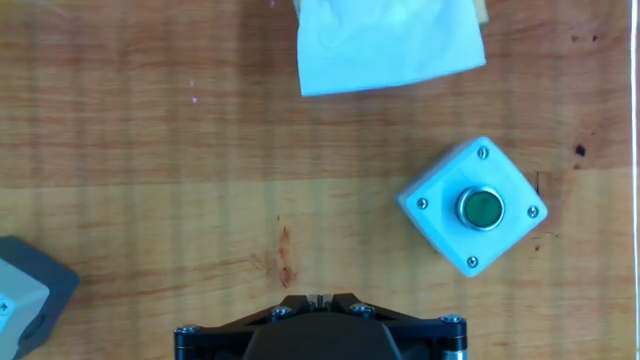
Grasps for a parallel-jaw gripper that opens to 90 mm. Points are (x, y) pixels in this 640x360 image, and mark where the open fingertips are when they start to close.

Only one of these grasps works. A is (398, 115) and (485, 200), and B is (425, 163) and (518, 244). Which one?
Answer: B

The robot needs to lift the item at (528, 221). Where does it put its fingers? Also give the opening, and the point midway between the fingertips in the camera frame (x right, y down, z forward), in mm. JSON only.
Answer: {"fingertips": [[421, 246], [518, 164]], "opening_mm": 90, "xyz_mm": [105, 14, 324]}

